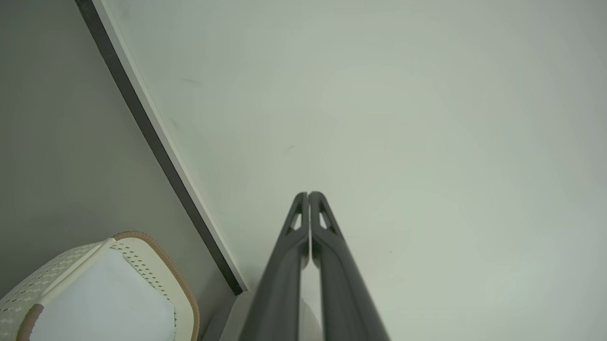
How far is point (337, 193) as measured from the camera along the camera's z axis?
2.139ft

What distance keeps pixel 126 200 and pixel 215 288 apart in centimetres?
43.3

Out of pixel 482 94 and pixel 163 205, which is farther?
pixel 163 205

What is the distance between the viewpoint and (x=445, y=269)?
0.746 meters

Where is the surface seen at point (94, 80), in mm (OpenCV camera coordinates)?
(-475, -229, 493)

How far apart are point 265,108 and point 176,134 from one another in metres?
0.260

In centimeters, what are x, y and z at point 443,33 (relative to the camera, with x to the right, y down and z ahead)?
(28.1, -30.2, 45.3)

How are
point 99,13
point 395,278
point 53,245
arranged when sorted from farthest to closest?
point 395,278 > point 99,13 > point 53,245

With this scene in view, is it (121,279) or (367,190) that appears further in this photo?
(367,190)

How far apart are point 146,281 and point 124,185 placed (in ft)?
0.760

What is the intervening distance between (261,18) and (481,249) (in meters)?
0.870

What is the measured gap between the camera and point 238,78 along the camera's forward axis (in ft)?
1.737

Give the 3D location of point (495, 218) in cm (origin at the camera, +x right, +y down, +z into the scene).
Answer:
(54.3, 10.3, 64.1)

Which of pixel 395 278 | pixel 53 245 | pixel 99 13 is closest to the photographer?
pixel 53 245

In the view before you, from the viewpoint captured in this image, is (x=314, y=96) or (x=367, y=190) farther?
(x=367, y=190)

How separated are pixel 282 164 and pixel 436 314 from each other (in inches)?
32.15

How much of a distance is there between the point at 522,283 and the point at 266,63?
1.049 m

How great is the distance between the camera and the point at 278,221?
718mm

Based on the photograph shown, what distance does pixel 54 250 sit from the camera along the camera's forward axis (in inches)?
14.97

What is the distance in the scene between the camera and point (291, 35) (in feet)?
1.569

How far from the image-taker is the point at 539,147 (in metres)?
0.538

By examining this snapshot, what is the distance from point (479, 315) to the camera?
2.733ft

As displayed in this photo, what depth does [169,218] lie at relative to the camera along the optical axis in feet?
2.130
